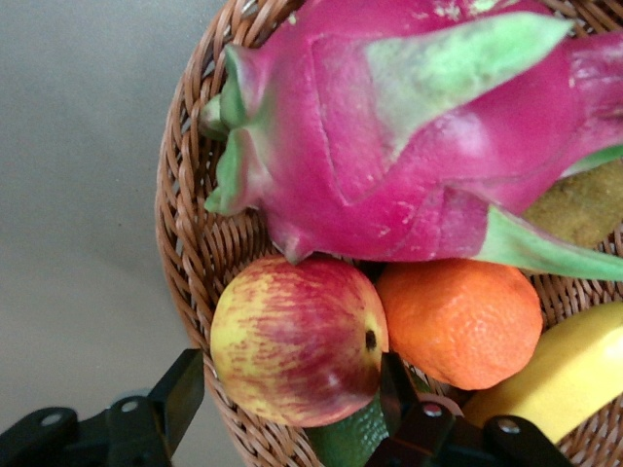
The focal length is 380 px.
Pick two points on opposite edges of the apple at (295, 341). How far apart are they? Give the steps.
Actual size: about 7.1 cm
Opposite edges: (211, 336), (388, 347)
Apparent size = sqrt((388 - 211)^2 + (347 - 336)^2) = 177 px
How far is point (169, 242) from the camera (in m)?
0.15
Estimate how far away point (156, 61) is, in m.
0.20
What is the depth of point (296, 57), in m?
0.10
